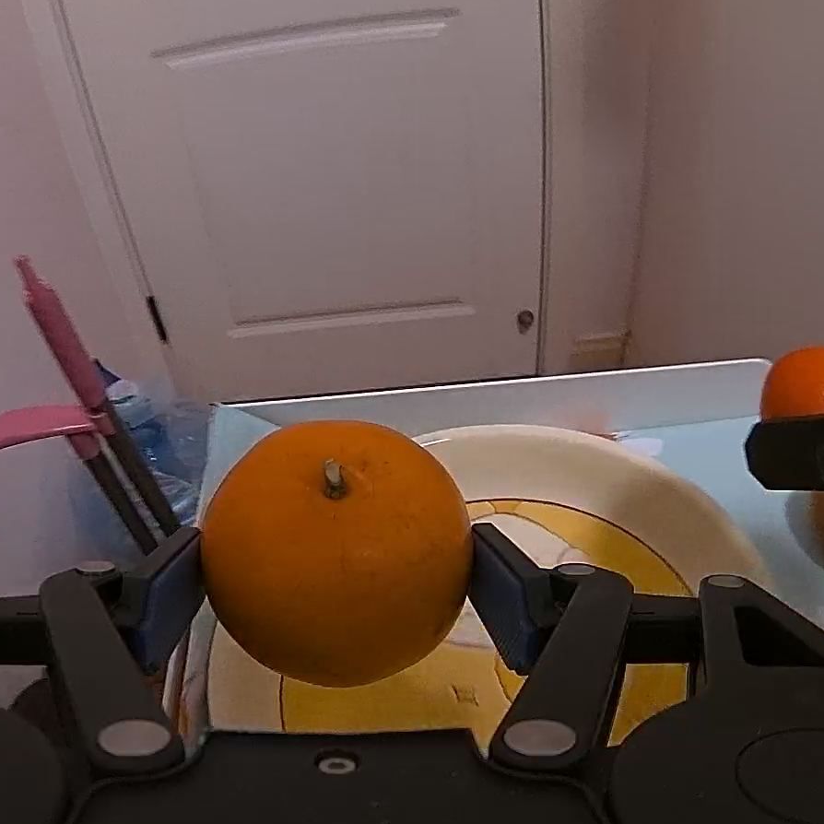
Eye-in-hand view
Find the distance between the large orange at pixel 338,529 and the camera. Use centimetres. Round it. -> I'd say 13 centimetres.
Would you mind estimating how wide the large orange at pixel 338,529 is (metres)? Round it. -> I'd estimate 0.05 metres.
